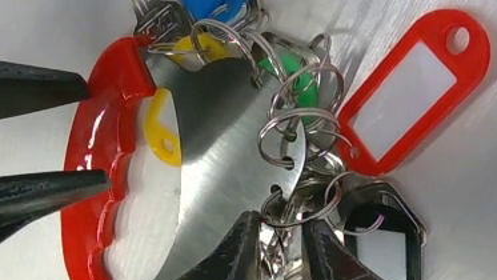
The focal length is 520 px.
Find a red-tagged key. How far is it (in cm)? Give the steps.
Position in the image: (425, 79)
Opposite edges: (345, 159), (477, 22)
Size in the image = √((477 − 345)² + (159 − 22)²) = 190 px
Actual size ≈ 4.8 cm
Distance = focal length × actual size ÷ size in the image = 520 × 4.8 ÷ 190 = 13.1 cm
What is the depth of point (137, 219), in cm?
19.4
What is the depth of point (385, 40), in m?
0.129
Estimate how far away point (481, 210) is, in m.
0.132
